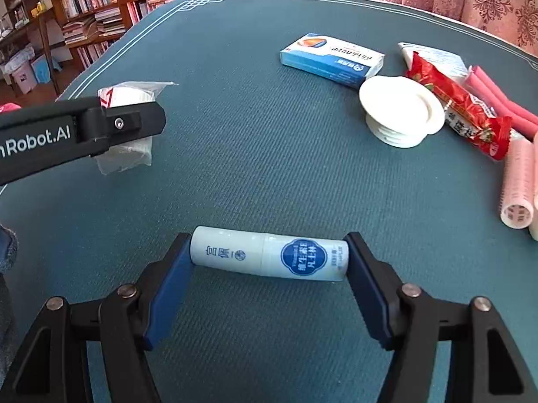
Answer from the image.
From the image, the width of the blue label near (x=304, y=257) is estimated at 1.5 centimeters.
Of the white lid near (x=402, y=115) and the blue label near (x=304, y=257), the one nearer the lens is the blue label.
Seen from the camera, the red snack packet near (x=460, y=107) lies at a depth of 16.6 centimeters.
